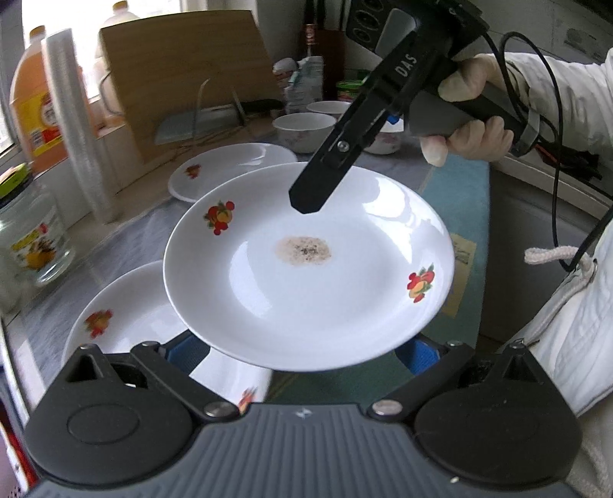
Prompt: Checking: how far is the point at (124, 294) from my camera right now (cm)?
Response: roughly 22.2 centimeters

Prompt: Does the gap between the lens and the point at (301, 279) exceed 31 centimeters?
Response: no

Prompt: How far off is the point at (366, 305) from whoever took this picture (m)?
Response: roughly 0.159 meters

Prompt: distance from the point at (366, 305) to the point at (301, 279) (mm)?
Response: roughly 43 millimeters

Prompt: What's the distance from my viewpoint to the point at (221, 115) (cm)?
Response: roughly 45.1 centimeters

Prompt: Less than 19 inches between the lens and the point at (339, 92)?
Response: no

